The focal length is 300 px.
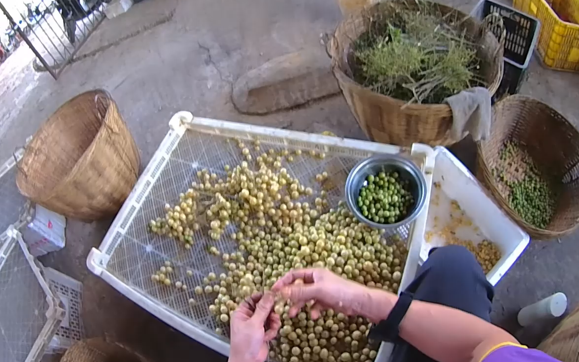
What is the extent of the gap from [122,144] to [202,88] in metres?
0.66

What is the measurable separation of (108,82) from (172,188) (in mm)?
1728

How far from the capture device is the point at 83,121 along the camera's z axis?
4.247 ft

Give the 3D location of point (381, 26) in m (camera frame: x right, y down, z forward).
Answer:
(0.361, -0.559, 0.993)

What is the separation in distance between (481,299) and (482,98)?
1.629 feet

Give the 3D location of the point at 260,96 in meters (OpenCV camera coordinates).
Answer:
(-0.135, -0.403, 1.407)

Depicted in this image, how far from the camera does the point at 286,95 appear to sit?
1.35m

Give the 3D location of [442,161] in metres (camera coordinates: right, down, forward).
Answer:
(0.503, -0.050, 0.906)

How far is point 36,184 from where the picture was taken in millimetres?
1115

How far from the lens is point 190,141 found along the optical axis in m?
0.95

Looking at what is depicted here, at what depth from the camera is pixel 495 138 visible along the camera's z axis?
961 millimetres

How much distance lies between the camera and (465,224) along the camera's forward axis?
2.877ft

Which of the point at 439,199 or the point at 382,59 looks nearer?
the point at 382,59

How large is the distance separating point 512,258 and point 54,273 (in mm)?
1645

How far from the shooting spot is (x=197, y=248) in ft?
2.47

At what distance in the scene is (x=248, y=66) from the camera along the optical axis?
155.7 centimetres

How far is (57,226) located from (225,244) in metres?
1.17

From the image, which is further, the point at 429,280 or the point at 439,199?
the point at 439,199

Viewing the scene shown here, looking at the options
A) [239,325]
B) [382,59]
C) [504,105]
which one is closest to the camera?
[239,325]

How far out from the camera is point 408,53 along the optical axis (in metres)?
0.69

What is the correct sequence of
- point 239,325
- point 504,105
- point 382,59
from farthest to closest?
point 504,105 > point 382,59 > point 239,325

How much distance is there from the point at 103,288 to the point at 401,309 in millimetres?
1194
